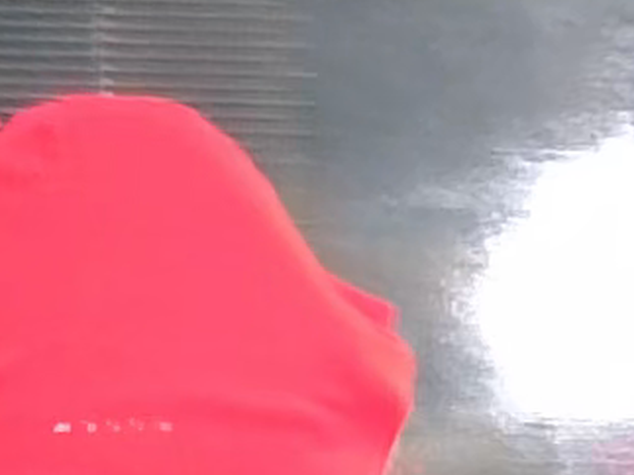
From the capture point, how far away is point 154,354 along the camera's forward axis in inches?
25.58

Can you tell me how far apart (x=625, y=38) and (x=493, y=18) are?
0.287ft

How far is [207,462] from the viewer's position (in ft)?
2.118

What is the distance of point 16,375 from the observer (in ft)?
2.073

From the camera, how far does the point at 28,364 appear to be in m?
0.634

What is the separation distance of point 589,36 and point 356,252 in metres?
0.212

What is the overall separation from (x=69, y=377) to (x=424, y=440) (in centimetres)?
22.2

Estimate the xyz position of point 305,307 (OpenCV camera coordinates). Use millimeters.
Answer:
(-8, 41, 672)

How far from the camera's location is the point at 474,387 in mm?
716

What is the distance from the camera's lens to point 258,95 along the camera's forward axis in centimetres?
73.9

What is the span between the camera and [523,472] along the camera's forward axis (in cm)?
70.5

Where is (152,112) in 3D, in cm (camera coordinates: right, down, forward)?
(-10.1, -7.6, 69.0)

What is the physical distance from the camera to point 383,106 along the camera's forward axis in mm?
751

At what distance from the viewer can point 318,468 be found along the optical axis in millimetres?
647

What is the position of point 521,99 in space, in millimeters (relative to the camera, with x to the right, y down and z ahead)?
(125, -86, 771)

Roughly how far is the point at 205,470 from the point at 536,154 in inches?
11.40

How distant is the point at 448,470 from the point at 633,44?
0.305 metres
